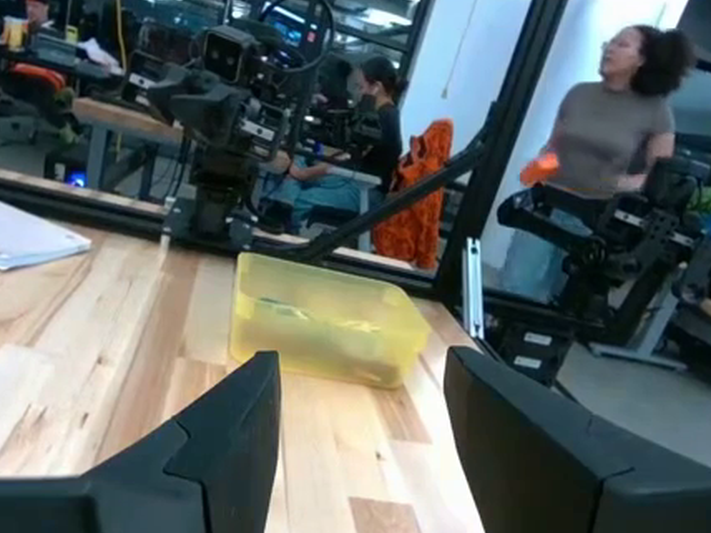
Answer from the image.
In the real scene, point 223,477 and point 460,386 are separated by 50 mm, point to point.
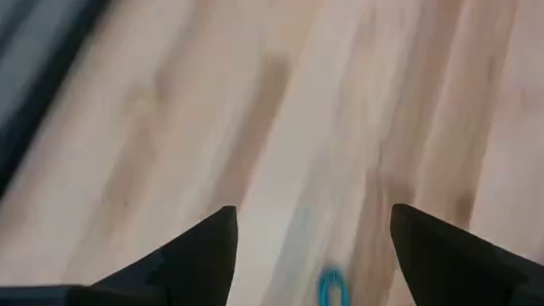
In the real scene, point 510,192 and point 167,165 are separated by 283 mm, point to point.
